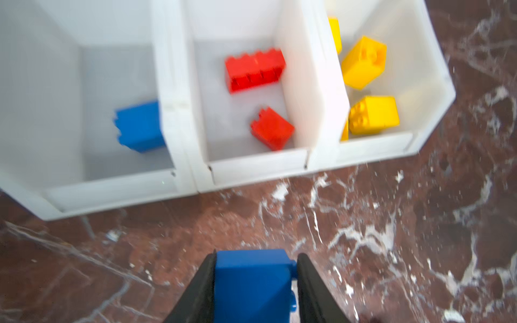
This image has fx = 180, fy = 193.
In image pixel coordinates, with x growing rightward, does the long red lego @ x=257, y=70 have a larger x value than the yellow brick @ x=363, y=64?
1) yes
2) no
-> 2
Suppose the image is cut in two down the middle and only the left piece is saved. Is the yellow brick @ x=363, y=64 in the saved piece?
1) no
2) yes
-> 1
